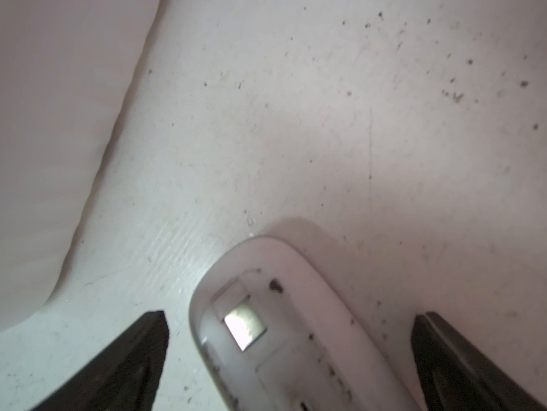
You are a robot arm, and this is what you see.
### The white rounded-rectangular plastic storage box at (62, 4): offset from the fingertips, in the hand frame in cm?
8.9 centimetres to the left / 9.8 centimetres up / 5.4 centimetres forward

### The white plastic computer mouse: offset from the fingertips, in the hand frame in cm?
0.2 centimetres to the left / 0.1 centimetres down / 0.9 centimetres back

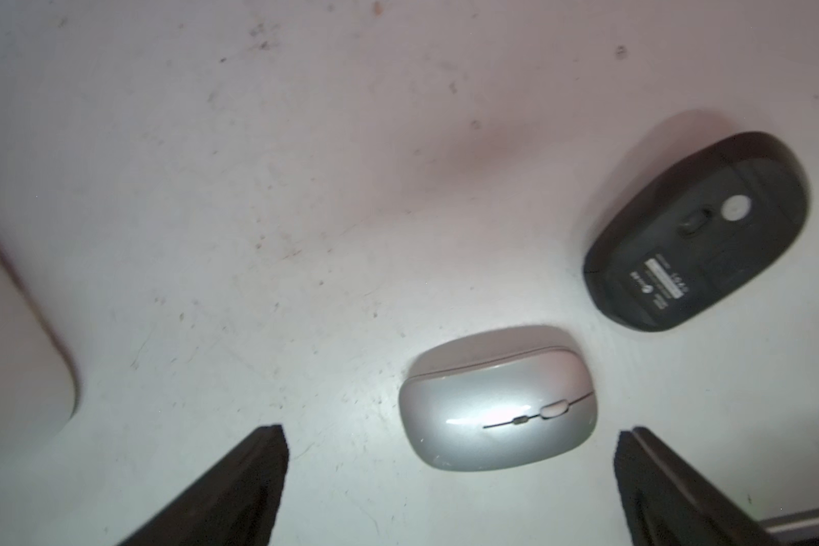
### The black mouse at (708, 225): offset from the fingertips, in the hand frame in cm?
10.8 centimetres to the right / 3.0 centimetres up / 7.7 centimetres forward

